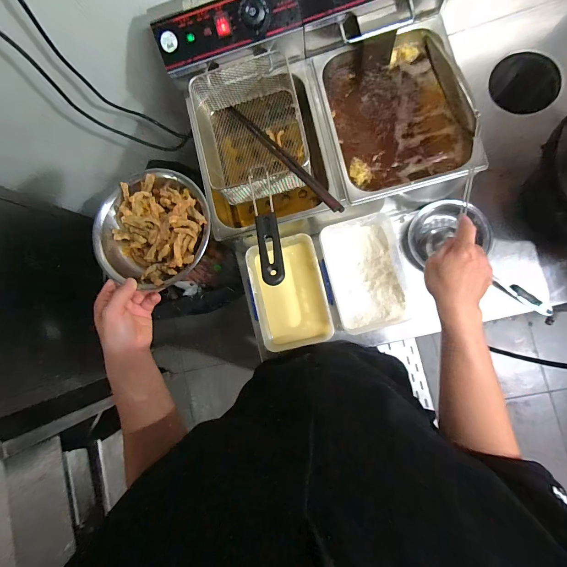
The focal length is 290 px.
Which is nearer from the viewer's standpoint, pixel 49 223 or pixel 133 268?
pixel 133 268

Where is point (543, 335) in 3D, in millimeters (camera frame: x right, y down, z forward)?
(1027, 203, 1154)

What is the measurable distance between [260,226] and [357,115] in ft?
1.17

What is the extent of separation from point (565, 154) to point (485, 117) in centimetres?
25.2

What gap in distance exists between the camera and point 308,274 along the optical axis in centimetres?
71.5

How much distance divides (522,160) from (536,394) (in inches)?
39.14

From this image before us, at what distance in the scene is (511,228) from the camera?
67.3 centimetres

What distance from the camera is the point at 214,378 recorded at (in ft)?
5.08

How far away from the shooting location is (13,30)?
55.7cm

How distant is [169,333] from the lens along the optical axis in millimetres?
1421

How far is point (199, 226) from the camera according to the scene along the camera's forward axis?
1.339ft

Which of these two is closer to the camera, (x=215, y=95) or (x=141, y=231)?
(x=141, y=231)

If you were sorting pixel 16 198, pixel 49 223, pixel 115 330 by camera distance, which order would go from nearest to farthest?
pixel 115 330, pixel 16 198, pixel 49 223

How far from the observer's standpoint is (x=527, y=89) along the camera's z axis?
2.246ft

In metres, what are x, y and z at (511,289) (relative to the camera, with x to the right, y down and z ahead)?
(0.499, 0.014, 0.641)

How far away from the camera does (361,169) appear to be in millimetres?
597

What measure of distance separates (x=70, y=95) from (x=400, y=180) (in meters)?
0.78

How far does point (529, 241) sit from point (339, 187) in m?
0.47

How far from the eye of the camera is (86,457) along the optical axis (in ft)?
3.37

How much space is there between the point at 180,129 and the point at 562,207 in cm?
91.2

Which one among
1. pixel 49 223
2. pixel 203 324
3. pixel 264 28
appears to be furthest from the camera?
pixel 203 324

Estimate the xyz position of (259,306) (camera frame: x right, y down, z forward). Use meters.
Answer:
(-0.056, 0.053, 0.681)

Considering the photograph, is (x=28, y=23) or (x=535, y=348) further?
(x=535, y=348)
